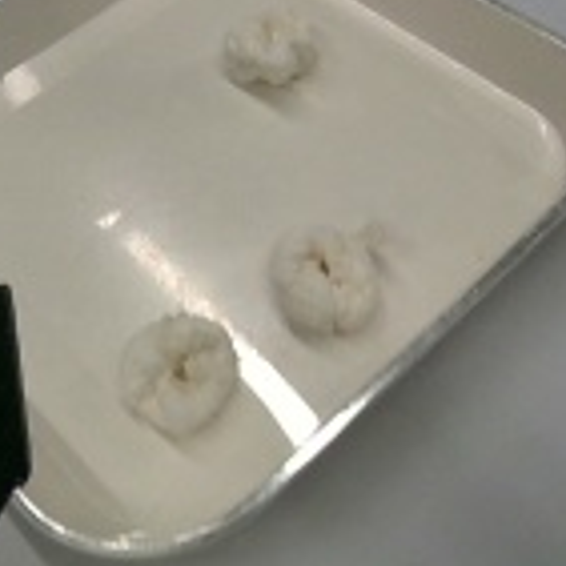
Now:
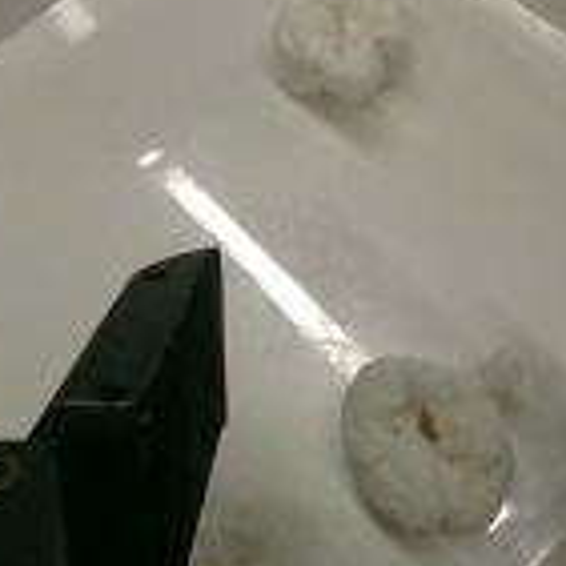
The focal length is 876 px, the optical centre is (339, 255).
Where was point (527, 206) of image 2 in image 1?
[394, 146]
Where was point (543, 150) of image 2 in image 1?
[405, 112]
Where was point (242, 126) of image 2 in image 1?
[203, 105]
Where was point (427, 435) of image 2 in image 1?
[323, 271]
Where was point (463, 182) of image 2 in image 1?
[352, 133]
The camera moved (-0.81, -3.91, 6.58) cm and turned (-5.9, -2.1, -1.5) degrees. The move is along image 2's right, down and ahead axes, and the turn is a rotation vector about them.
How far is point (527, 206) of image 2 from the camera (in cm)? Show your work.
In image 1: (394, 146)
Lens distortion: small
With the camera's turn undone = (394, 146) rotated by (5.9, 2.1, 1.5) degrees = (432, 54)
Parallax in y = 54 - 206 = -152 px
Pixels from centre = 54 - 255 = -201 px
Depth = (focal length * move down - pixels from centre * move ahead) / parallax = (876 * (-3.91) - (-201) * 6.58) / (-152) = (-3425.16 - (-1322.58)) / (-152) = -2102.58 / (-152) = 13.8 cm
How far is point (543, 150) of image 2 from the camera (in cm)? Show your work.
In image 1: (405, 112)
Lens distortion: small
With the camera's turn undone = (405, 112) rotated by (5.9, 2.1, 1.5) degrees = (444, 19)
Parallax in y = 19 - 150 = -131 px
Pixels from centre = 19 - 255 = -236 px
Depth = (focal length * move down - pixels from centre * move ahead) / parallax = (876 * (-3.91) - (-236) * 6.58) / (-131) = (-3425.16 - (-1552.88)) / (-131) = -1872.28 / (-131) = 14.3 cm
